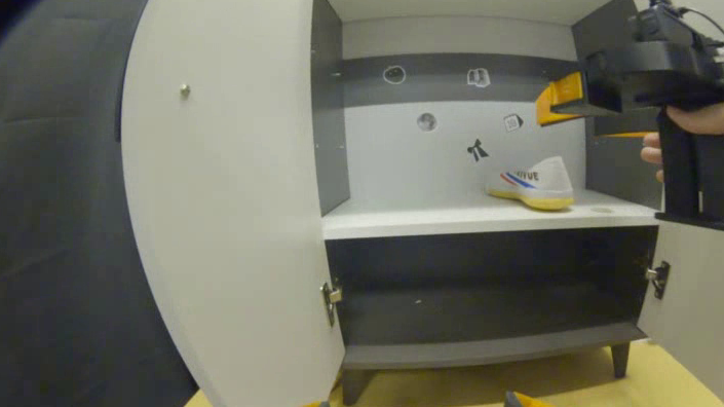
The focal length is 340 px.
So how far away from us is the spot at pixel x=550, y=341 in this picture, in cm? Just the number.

35.8

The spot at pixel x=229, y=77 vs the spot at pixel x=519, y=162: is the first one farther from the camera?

No

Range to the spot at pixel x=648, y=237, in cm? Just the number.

34.0

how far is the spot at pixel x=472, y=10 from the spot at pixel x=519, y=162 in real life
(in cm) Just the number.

38.2

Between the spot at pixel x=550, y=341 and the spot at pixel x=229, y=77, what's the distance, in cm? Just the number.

50.3

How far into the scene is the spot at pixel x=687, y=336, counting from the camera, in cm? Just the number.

21.7

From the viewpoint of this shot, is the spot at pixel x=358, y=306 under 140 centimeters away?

Yes

